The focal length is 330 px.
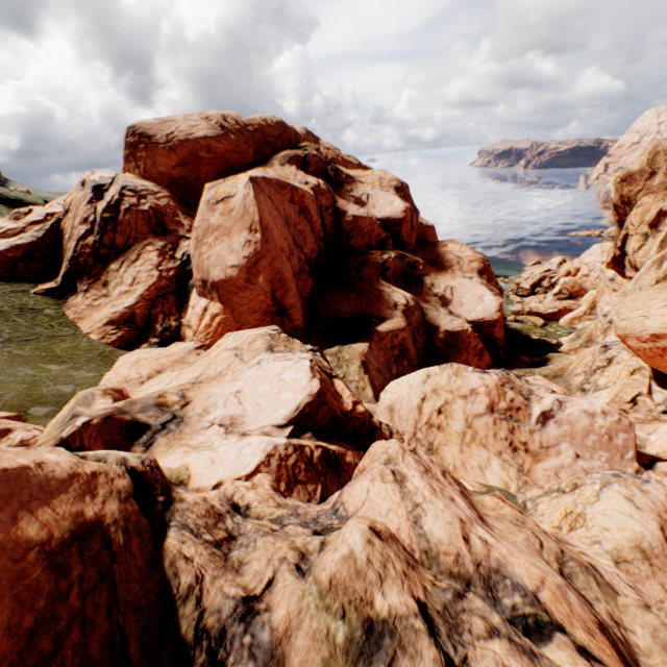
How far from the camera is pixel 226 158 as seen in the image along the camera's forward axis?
34.7m

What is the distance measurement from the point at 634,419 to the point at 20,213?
58.7 meters

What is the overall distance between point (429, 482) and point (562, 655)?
1978mm

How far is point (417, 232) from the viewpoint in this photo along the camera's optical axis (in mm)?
51625

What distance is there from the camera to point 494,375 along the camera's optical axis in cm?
1827

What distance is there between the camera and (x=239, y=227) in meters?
24.1

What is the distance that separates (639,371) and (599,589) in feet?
91.1

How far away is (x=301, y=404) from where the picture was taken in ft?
42.8

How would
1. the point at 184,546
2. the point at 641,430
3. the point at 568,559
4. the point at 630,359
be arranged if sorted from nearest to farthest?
1. the point at 184,546
2. the point at 568,559
3. the point at 641,430
4. the point at 630,359

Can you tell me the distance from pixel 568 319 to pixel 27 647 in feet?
206

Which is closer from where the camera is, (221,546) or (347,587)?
(347,587)

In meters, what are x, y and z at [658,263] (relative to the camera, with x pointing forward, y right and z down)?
(22.83, 22.22, -4.82)

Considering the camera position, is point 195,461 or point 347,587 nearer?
point 347,587

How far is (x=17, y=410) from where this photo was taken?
16969 mm

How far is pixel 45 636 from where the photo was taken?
1.86m

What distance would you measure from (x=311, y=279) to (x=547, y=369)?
2481cm

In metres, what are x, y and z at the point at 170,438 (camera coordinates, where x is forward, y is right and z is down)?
(12.59, -6.16, 3.96)

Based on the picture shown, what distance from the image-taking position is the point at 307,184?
111 feet

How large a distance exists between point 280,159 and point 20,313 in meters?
28.2

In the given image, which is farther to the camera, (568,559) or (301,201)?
(301,201)

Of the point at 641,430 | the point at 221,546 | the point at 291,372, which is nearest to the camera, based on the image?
the point at 221,546

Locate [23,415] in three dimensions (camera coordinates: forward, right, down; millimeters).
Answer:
(16781, -15601, 4117)

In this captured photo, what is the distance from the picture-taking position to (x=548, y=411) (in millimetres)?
16844
